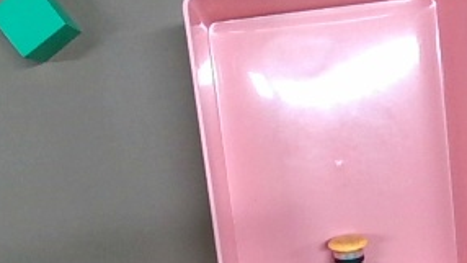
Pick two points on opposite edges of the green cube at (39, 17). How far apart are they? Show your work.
Physical size ≈ 5.4 cm
Edges: (11, 41), (58, 2)
Size in pixels = √((58 - 11)² + (41 - 2)²) = 61 px
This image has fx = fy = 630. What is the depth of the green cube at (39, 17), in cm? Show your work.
Depth = focal length · physical size / size in pixels = 630 · 5.4 / 61 = 55.8 cm
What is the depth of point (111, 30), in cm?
59.8
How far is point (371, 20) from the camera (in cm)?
60.0
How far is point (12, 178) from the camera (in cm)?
62.3
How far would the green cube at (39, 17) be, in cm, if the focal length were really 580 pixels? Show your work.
Depth = focal length · physical size / size in pixels = 580 · 5.4 / 61 = 51.3 cm
